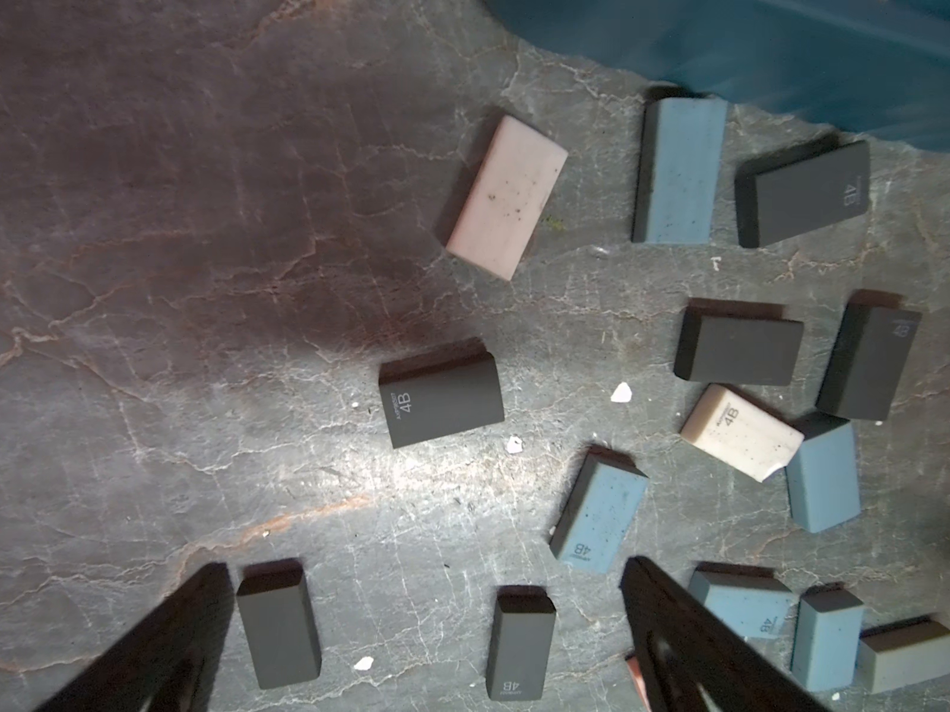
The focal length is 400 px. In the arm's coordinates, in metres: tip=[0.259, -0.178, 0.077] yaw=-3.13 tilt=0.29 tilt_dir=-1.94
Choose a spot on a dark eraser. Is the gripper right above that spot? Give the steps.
Dark eraser: at (876, 332)
Spot straight below the gripper: (408, 451)
Gap right in the picture ~ 0.189 m
Gap up in the picture ~ 0.043 m
Picture right, in the arm's axes = (cos(yaw), sin(yaw)) = (cos(-3.13), sin(-3.13)) = (-1.000, -0.012)
Picture up, in the arm's axes = (-sin(yaw), cos(yaw)) = (0.012, -1.000)
Move = gap right * picture right + gap up * picture up = 0.189 * (-1.000, -0.012) + 0.043 * (0.012, -1.000) = (-0.188, -0.045) m
Target = tip + move = (0.259, -0.178) + (-0.188, -0.045) = (0.071, -0.223) m
Distance to move = sqrt((-0.188)**2 + (-0.045)**2) = 0.193 m
Lined up (within 0.02 m)? 0.193 >= 0.02, so no
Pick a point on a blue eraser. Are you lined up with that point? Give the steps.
Blue eraser: at (681, 144)
Spot straight below the gripper: (408, 451)
Gap right in the picture ~ 0.095 m
Gap up in the picture ~ 0.107 m
Picture right, in the arm's axes = (cos(yaw), sin(yaw)) = (cos(-3.13), sin(-3.13)) = (-1.000, -0.012)
Picture up, in the arm's axes = (-sin(yaw), cos(yaw)) = (0.012, -1.000)
Move = gap right * picture right + gap up * picture up = 0.095 * (-1.000, -0.012) + 0.107 * (0.012, -1.000) = (-0.094, -0.108) m
Target = tip + move = (0.259, -0.178) + (-0.094, -0.108) = (0.165, -0.286) m
Distance to move = sqrt((-0.094)**2 + (-0.108)**2) = 0.143 m
Lined up (within 0.02 m)? 0.143 >= 0.02, so no
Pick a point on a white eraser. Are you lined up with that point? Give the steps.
White eraser: at (729, 426)
Spot straight below the gripper: (408, 451)
Gap right in the picture ~ 0.130 m
Gap up in the picture ~ 0.008 m
Picture right, in the arm's axes = (cos(yaw), sin(yaw)) = (cos(-3.13), sin(-3.13)) = (-1.000, -0.012)
Picture up, in the arm's axes = (-sin(yaw), cos(yaw)) = (0.012, -1.000)
Move = gap right * picture right + gap up * picture up = 0.130 * (-1.000, -0.012) + 0.008 * (0.012, -1.000) = (-0.130, -0.010) m
Target = tip + move = (0.259, -0.178) + (-0.130, -0.010) = (0.129, -0.188) m
Distance to move = sqrt((-0.130)**2 + (-0.010)**2) = 0.130 m
Lined up (within 0.02 m)? 0.130 >= 0.02, so no
